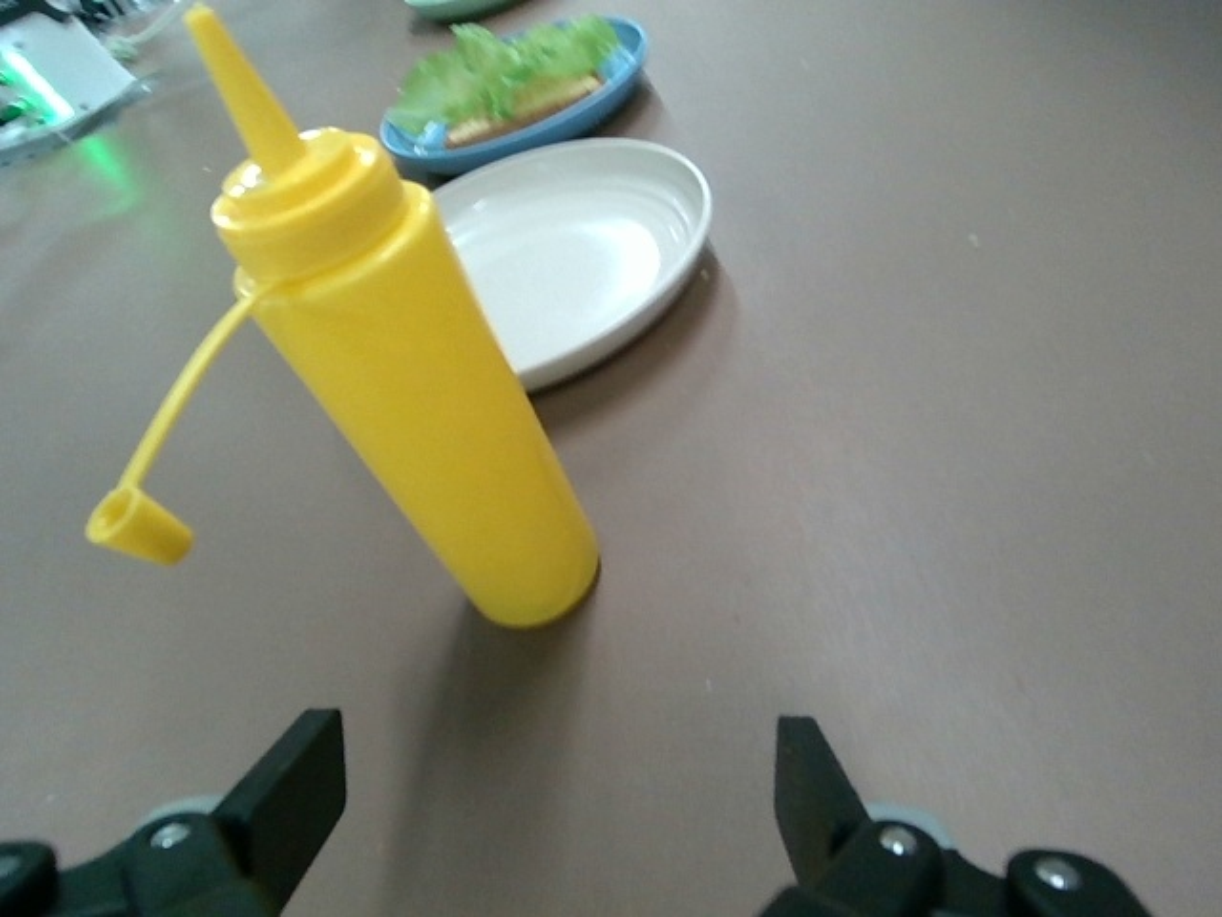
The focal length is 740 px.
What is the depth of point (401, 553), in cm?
28.1
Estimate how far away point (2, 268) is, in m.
0.638
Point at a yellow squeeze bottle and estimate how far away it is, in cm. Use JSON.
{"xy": [350, 277], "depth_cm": 14.7}
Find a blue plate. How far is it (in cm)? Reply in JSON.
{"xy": [422, 151], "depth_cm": 50.0}
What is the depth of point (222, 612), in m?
0.287
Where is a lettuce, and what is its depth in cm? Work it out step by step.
Position in the image: (485, 75)
Edges: (401, 84), (610, 53)
Size in the image = √((610 − 401)² + (84 − 53)²) = 211 px
Physical size ≈ 15.5 cm
Distance from the camera = focal length × physical size ÷ size in the image = 740 × 15.5 ÷ 211 = 54.4 cm
